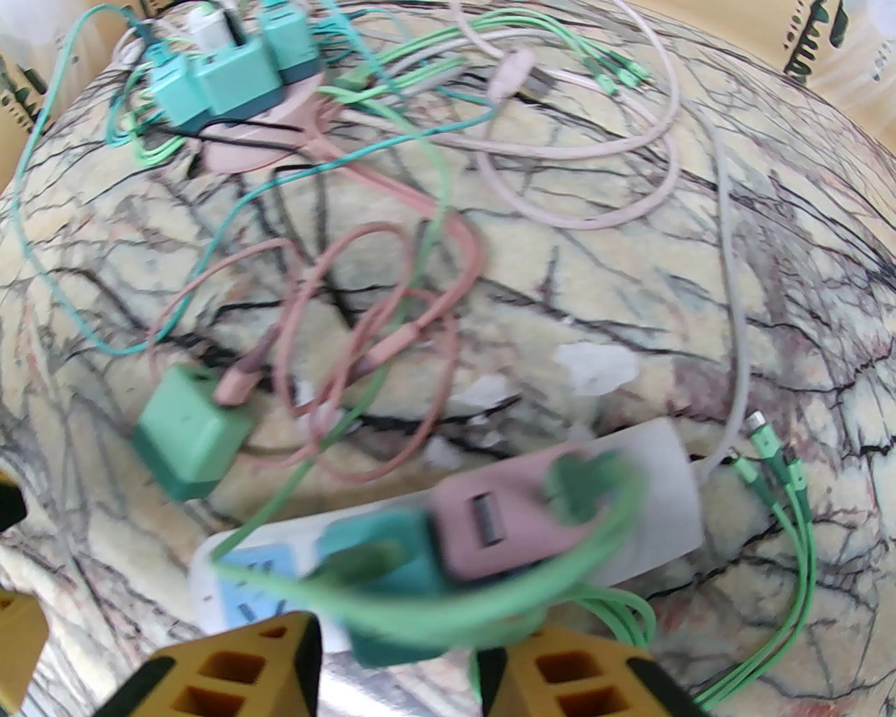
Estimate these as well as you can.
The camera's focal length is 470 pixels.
1. If you had to point to where the teal adapter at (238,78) isn't, would you point left or right of centre?
right
2. Would the horizontal pixel coordinate of the centre be larger than that of the teal plug at (187,439)?
yes
